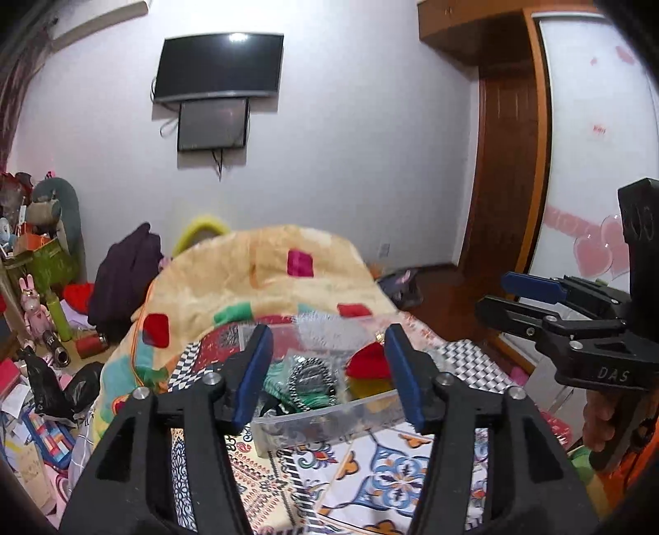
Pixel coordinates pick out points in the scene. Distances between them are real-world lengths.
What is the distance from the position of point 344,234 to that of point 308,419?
160.2cm

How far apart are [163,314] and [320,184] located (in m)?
1.26

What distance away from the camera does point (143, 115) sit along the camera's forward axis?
0.96m

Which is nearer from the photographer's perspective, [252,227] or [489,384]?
[489,384]

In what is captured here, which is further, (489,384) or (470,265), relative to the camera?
(470,265)

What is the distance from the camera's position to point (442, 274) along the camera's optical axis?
222.2cm

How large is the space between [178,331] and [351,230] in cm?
141.2

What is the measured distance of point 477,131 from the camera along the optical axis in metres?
1.76

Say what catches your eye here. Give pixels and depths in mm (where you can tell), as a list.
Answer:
- cream blanket (251,280): 695 mm
- clear plastic box (325,415)
- black-and-white braided cord (309,379)

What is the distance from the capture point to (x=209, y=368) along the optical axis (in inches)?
13.19

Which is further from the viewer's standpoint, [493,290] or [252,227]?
[493,290]

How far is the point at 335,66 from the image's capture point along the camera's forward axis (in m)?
1.25

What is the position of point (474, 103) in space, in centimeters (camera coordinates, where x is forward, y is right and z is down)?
(168.0, 132.1, -148.5)

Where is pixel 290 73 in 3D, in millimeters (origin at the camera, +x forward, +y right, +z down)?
(1186, -237, -1153)

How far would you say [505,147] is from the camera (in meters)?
1.54

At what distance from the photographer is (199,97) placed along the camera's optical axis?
3.302 feet

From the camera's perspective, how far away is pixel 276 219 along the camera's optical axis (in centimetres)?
154.8

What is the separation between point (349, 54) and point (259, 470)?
6.343ft
